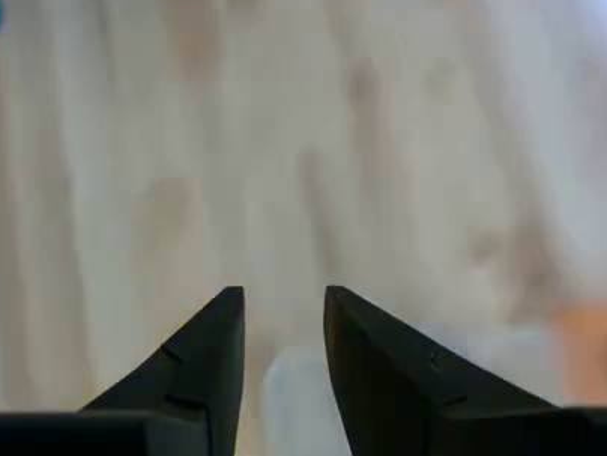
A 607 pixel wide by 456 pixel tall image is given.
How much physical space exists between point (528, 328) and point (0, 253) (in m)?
0.401

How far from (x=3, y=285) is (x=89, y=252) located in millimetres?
67

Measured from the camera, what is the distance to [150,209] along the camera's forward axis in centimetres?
36.3

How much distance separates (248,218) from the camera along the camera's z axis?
372mm

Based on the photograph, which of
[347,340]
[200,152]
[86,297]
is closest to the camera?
[347,340]

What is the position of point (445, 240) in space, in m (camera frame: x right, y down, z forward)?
(0.108, 0.009, 0.392)

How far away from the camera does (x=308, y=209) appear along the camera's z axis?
1.247 feet

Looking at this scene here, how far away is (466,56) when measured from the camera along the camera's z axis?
0.419 meters

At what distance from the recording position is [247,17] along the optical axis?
0.399 m

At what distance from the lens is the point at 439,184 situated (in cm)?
39.8

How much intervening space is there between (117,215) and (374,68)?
236mm

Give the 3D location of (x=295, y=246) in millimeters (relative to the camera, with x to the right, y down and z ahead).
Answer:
(-7, 14, 374)

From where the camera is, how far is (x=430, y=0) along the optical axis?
1.389 feet

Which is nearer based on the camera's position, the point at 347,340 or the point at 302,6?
the point at 347,340

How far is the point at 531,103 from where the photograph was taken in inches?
16.54

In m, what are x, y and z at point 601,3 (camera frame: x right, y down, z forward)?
(0.252, -0.190, 0.444)

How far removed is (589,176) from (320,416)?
0.933ft

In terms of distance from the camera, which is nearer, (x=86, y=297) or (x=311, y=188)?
(x=86, y=297)

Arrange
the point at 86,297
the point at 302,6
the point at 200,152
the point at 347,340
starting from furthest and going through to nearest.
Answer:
1. the point at 302,6
2. the point at 200,152
3. the point at 86,297
4. the point at 347,340

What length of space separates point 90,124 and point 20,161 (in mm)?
61

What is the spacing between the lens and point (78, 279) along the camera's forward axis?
1.138 feet

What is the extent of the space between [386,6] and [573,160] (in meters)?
0.195

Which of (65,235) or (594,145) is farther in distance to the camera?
(594,145)
